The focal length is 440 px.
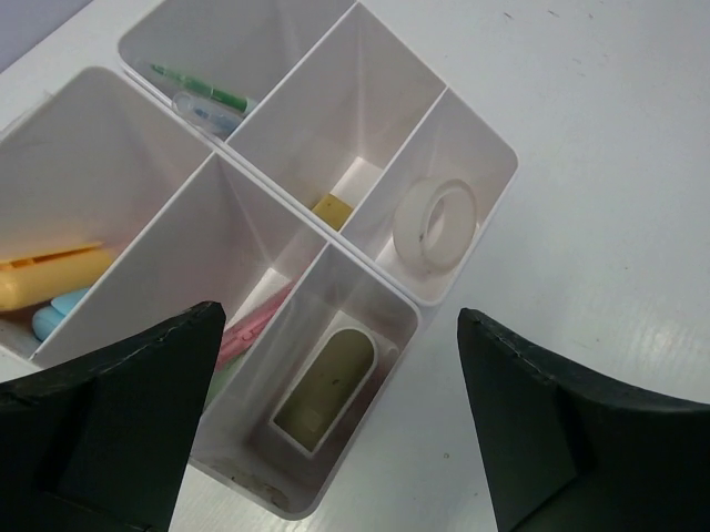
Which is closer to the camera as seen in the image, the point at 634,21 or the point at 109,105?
the point at 109,105

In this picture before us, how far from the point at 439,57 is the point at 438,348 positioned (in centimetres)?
22.3

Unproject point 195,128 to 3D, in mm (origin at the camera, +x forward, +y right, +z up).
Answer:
(158, -58, 52)

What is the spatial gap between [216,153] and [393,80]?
0.10 metres

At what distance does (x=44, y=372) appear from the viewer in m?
0.09

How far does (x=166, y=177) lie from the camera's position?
7.73 inches

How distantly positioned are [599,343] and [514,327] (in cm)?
4.9

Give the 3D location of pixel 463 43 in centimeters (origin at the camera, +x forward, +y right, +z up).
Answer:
(33.4, 8.3, 17.5)

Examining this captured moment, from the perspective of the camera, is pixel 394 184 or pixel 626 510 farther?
pixel 394 184

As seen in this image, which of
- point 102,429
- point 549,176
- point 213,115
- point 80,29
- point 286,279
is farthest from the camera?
point 80,29

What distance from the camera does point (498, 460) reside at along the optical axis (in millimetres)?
108

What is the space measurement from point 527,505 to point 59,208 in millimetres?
182

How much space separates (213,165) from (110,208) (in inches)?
2.23

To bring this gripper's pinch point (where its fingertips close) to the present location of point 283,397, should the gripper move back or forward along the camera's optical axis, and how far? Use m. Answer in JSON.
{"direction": "forward", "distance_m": 0.058}

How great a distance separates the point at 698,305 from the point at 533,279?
0.10 metres

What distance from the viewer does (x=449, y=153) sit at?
0.23 metres

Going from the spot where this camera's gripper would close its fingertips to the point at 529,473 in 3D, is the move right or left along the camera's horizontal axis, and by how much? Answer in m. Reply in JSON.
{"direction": "right", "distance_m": 0.042}

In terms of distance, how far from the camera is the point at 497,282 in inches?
10.27

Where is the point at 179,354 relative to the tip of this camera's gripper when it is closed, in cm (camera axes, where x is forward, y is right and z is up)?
(-3.2, -4.2, -0.6)

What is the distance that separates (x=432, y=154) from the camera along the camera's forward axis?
0.734ft

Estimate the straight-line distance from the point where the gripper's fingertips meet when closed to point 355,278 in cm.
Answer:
3.9

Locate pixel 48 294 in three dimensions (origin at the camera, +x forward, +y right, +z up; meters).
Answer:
(0.154, -0.110, -0.009)

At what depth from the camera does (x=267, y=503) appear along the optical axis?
5.96 inches

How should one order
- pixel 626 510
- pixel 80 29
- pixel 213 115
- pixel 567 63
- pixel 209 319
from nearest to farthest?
pixel 626 510 < pixel 209 319 < pixel 213 115 < pixel 567 63 < pixel 80 29

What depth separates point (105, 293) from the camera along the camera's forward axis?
14.6 centimetres

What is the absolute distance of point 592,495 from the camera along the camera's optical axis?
0.07 meters

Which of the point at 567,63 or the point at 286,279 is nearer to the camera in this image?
the point at 286,279
